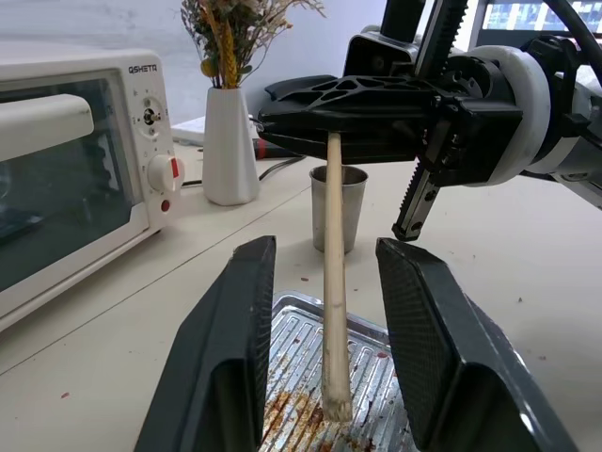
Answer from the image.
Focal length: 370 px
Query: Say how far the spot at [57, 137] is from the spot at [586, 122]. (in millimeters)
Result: approximately 278 mm
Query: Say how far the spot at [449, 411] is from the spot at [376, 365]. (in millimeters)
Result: approximately 223 mm
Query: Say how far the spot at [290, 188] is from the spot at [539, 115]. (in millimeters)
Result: approximately 447 mm
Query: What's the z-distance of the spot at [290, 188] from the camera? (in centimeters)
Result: approximately 57.7 cm
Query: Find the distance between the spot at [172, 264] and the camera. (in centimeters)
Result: approximately 39.0 cm
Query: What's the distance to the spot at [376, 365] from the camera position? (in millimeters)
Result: approximately 273 mm
